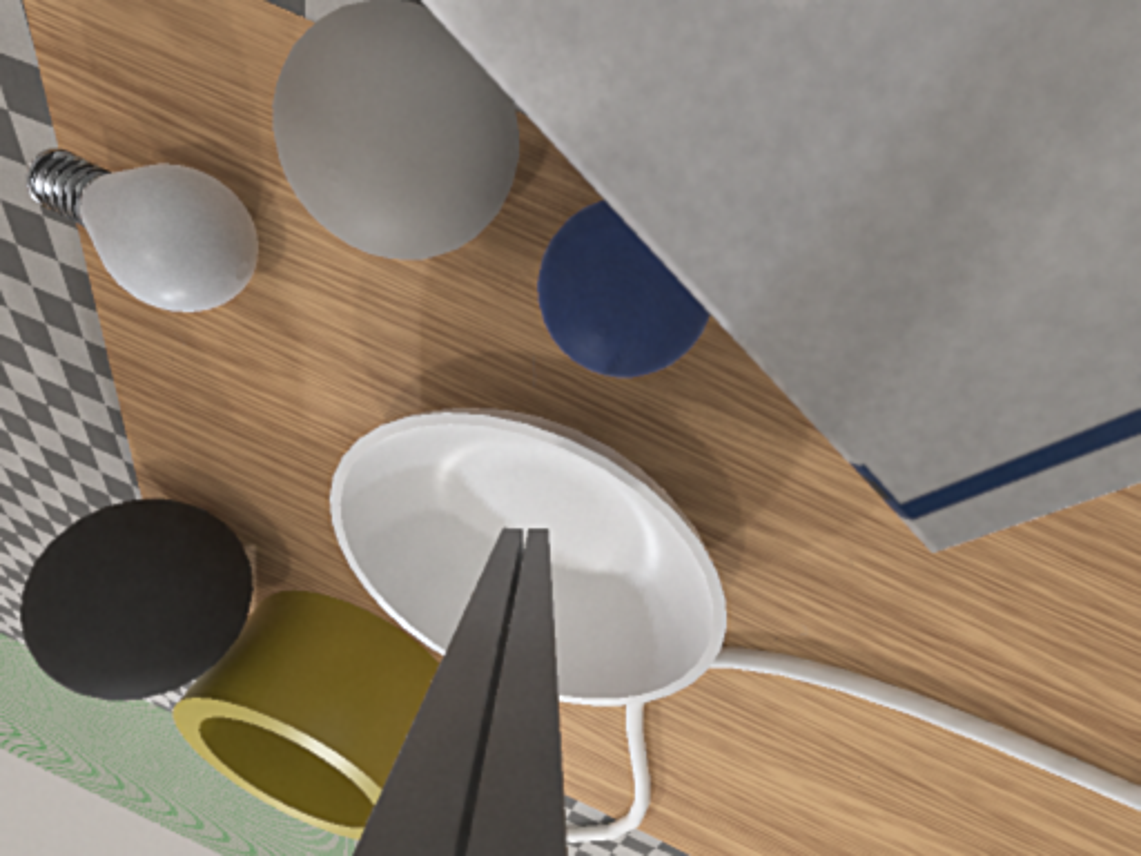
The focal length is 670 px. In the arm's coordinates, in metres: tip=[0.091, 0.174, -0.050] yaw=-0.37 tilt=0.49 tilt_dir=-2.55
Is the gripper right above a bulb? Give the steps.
Bulb: at (154, 228)
Spot straight below the gripper: (574, 447)
Error right in the picture ≈ -0.082 m
Error up in the picture ≈ 0.053 m
Picture right, in the arm's axes = (cos(yaw), sin(yaw)) = (cos(-0.37), sin(-0.37)) = (0.932, -0.362)
Picture up, in the arm's axes = (-sin(yaw), cos(yaw)) = (0.362, 0.932)
Move = error right * picture right + error up * picture up = -0.082 * (0.932, -0.362) + 0.053 * (0.362, 0.932) = (-0.057, 0.079) m
New position = tip + move = (0.091, 0.174) + (-0.057, 0.079) = (0.034, 0.253) m
Distance to move = sqrt((-0.057)^2 + 0.079^2) = 0.097 m
Lined up (within 0.02 m)? 0.097 >= 0.02, so no
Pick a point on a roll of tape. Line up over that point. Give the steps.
Roll of tape: at (315, 698)
Spot straight below the gripper: (574, 447)
Error right in the picture ≈ -0.082 m
Error up in the picture ≈ -0.110 m
Picture right, in the arm's axes = (cos(yaw), sin(yaw)) = (cos(-0.37), sin(-0.37)) = (0.932, -0.362)
Picture up, in the arm's axes = (-sin(yaw), cos(yaw)) = (0.362, 0.932)
Move = error right * picture right + error up * picture up = -0.082 * (0.932, -0.362) + (-0.110) * (0.362, 0.932) = (-0.116, -0.073) m
New position = tip + move = (0.091, 0.174) + (-0.116, -0.073) = (-0.025, 0.101) m
Distance to move = sqrt((-0.116)^2 + (-0.073)^2) = 0.137 m
Lined up to begin with (within 0.02 m)? 0.137 >= 0.02, so no
